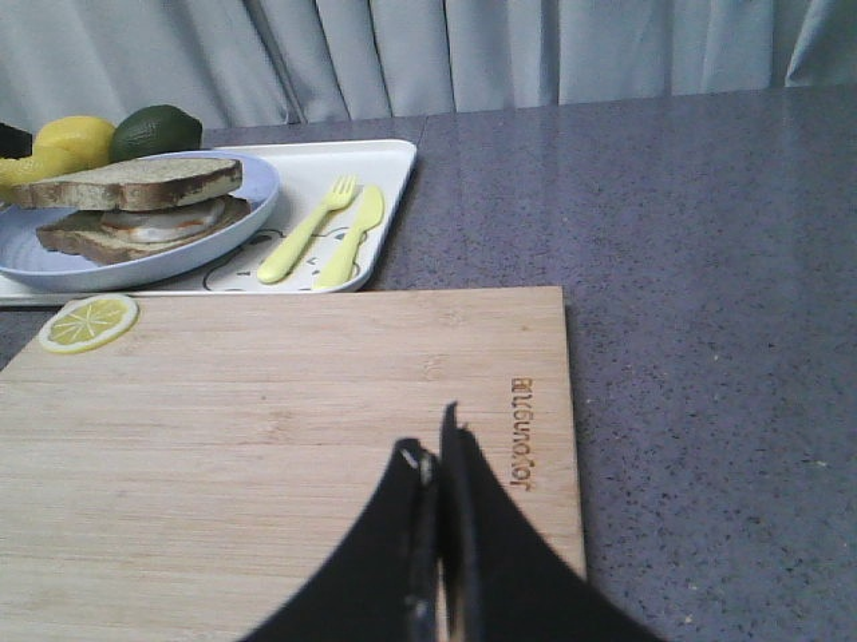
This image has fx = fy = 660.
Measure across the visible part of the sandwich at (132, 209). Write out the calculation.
Real size ≈ 16.4 cm
Edge pixels: (36, 231), (240, 185)
Size in the image = √((240 − 36)² + (231 − 185)²) = 209 px
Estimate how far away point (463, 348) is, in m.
0.361
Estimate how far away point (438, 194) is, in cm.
56.3
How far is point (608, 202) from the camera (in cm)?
51.8
